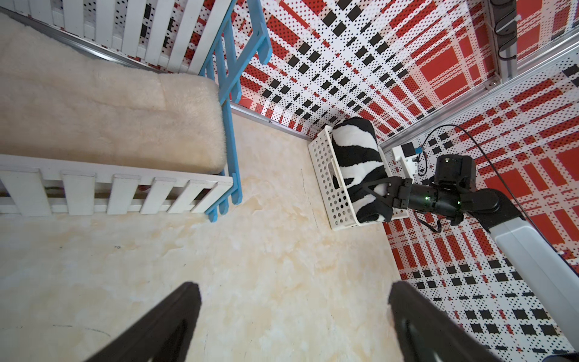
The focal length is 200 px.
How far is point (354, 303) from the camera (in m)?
0.467
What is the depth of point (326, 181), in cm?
54.4
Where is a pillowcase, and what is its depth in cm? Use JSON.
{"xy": [354, 157], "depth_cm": 51.0}
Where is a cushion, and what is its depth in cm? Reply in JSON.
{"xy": [109, 109], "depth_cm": 22.7}
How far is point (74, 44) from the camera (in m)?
0.294
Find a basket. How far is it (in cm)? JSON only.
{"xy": [325, 175], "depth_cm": 54.6}
